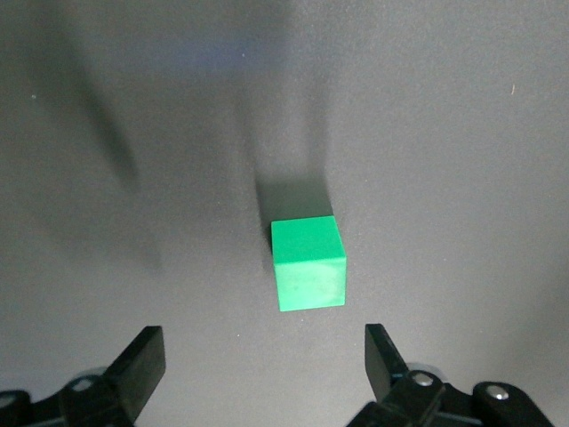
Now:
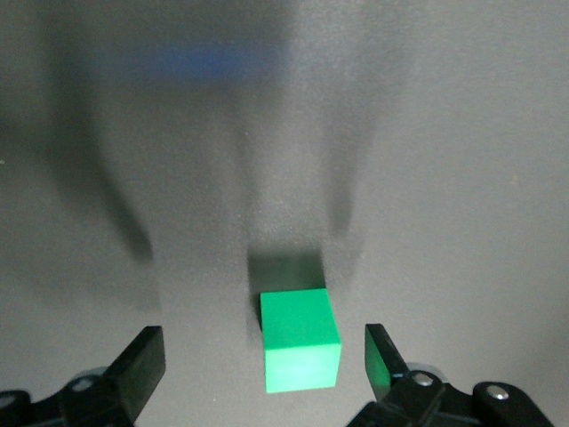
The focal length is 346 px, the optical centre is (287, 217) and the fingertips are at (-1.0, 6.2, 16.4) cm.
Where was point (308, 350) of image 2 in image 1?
[316, 264]
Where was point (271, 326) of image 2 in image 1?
[281, 246]
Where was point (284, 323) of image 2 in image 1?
[294, 243]
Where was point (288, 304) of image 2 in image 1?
[297, 229]
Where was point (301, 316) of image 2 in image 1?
[309, 237]
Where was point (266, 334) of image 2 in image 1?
[276, 251]
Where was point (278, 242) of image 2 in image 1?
[284, 169]
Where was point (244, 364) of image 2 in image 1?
[262, 296]
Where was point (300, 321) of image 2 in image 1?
[308, 241]
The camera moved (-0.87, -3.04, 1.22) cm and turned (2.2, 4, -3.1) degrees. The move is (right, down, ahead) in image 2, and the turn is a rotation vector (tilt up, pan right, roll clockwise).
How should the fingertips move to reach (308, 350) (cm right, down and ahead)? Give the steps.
Match in image 1: (316, 264)
Lens distortion: small
With the camera's turn undone = (316, 264) rotated by (-2.2, -4, 3.1) degrees = (289, 278)
Parallax in y = 278 - 350 = -72 px
Pixels from centre = 278 - 217 = 61 px
Depth = (focal length * move down - pixels from centre * move ahead) / parallax = (346 * (-3.04) - 61 * 1.22) / (-72) = (-1051.84 - 74.42) / (-72) = -1126.26 / (-72) = 15.6 cm
Right of the camera = (x - centre x) * depth / focal length = (308 - 287) * 15.6 / 346 = 0.9 cm
Down from the camera = (y - centre y) * depth / focal length = (350 - 217) * 15.6 / 346 = 6.0 cm
From the fingertips = (right, down, depth) - fingertips = (0.9, 6.0, 15.6) - (-1.0, 6.2, 16.4) = (1.9, -0.2, -0.8) cm
Between the fingers? yes
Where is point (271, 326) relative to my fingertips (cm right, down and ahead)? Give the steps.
Match in image 1: (281, 246)
Lens distortion: small
With the camera's turn undone = (281, 246) rotated by (-2.2, -4, 3.1) degrees = (255, 259)
Parallax in y = 259 - 326 = -67 px
Pixels from centre = 259 - 217 = 42 px
Depth = (focal length * move down - pixels from centre * move ahead) / parallax = (346 * (-3.04) - 42 * 1.22) / (-67) = (-1051.84 - 51.24) / (-67) = -1103.08 / (-67) = 16.5 cm
Right of the camera = (x - centre x) * depth / focal length = (271 - 287) * 16.5 / 346 = -0.8 cm
Down from the camera = (y - centre y) * depth / focal length = (326 - 217) * 16.5 / 346 = 5.2 cm
From the fingertips = (right, down, depth) - fingertips = (-0.8, 5.2, 16.5) - (-1.0, 6.2, 16.4) = (0.2, -1.0, 0.1) cm
Between the fingers? maybe
